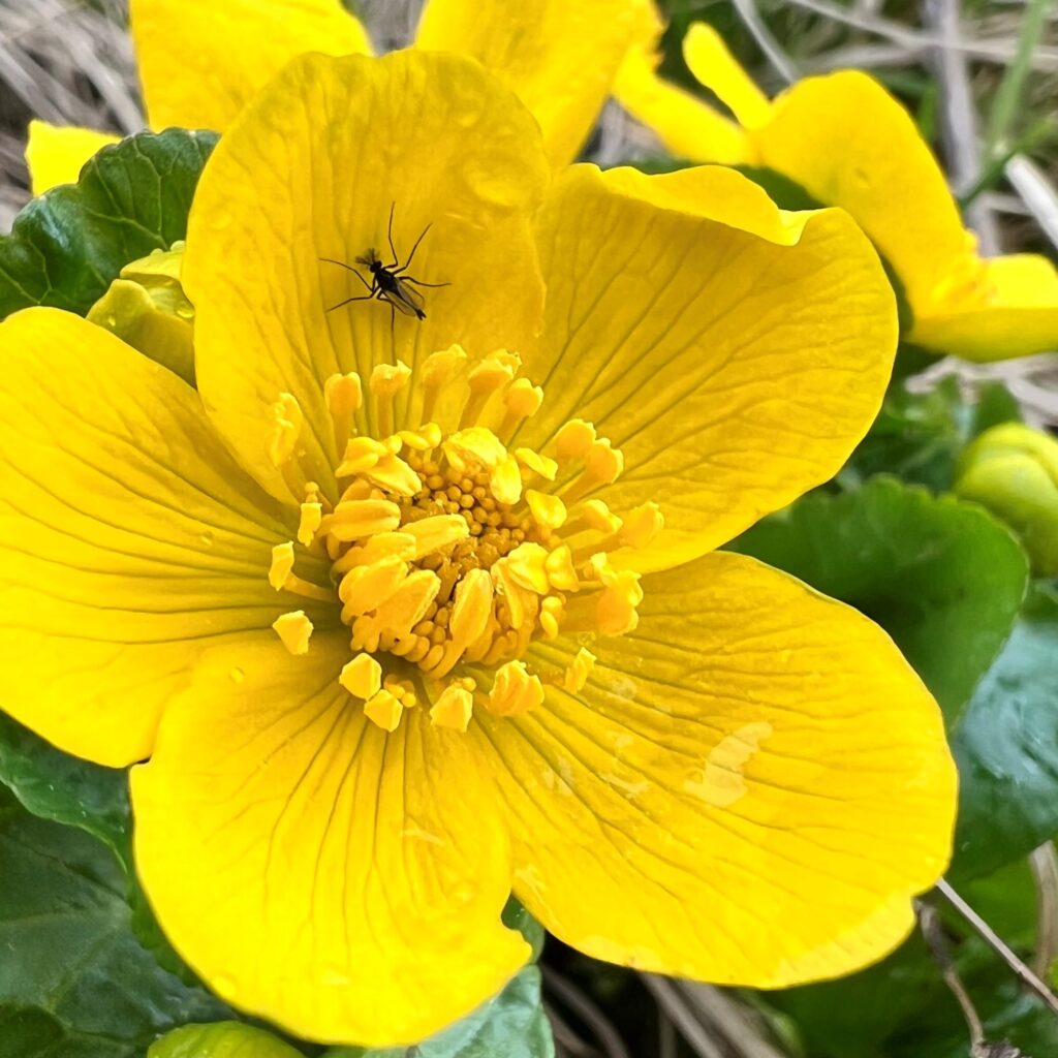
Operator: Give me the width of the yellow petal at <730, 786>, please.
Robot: 1.7 cm
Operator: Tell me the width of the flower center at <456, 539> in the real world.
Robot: 1.5 cm
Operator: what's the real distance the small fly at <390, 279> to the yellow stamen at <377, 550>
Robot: 1.1 cm
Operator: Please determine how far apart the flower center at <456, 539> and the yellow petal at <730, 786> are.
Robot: 1.5 cm
